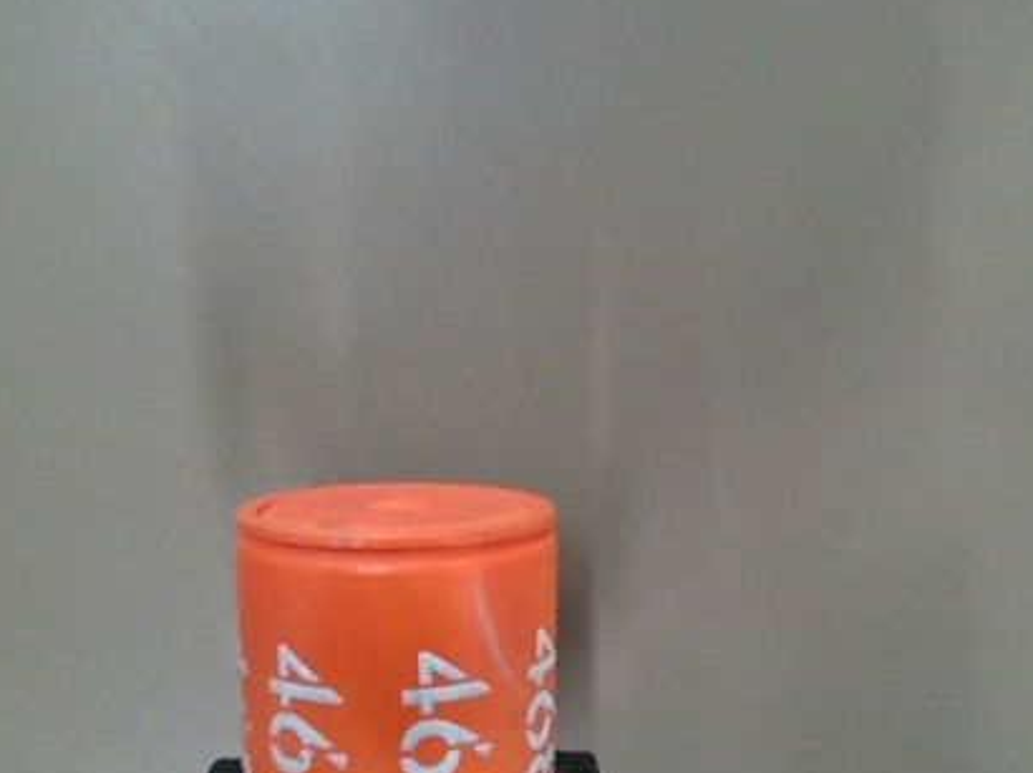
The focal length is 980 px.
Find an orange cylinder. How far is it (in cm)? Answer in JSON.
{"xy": [399, 648], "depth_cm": 11.9}
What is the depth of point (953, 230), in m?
0.191
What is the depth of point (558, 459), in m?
0.194
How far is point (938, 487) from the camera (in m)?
0.195
